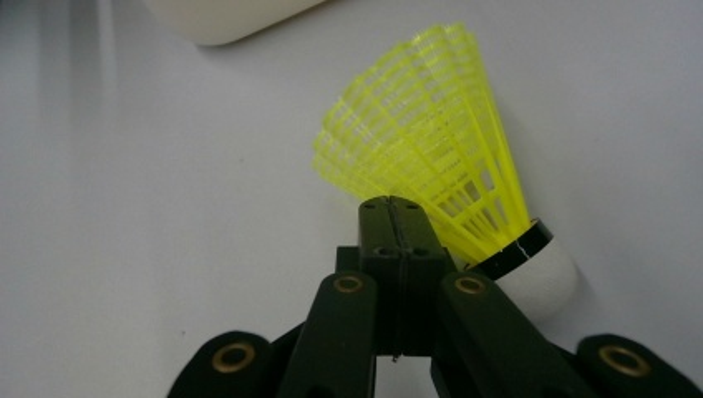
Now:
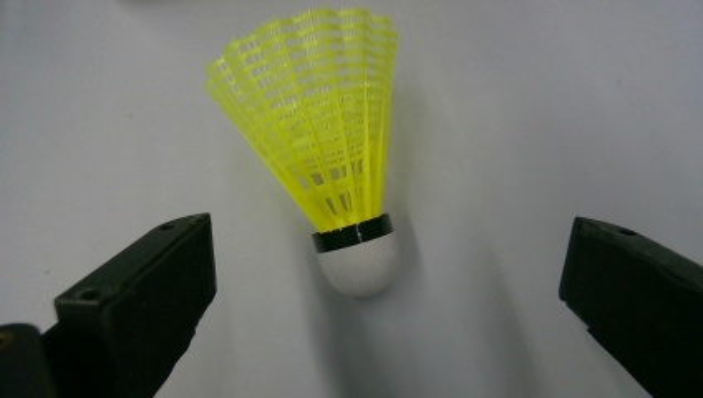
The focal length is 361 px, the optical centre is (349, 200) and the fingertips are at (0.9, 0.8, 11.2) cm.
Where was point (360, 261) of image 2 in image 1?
[543, 276]
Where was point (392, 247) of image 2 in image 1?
[562, 255]
